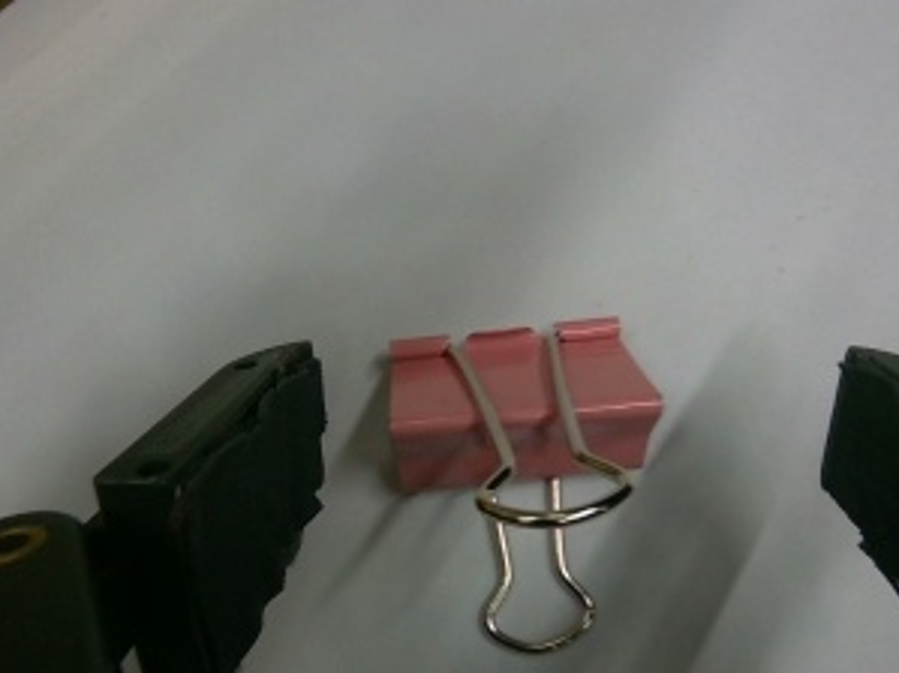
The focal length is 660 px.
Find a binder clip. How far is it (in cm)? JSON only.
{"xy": [515, 404], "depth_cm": 9.7}
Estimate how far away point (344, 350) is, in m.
0.121
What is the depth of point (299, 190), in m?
0.131
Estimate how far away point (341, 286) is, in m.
0.125
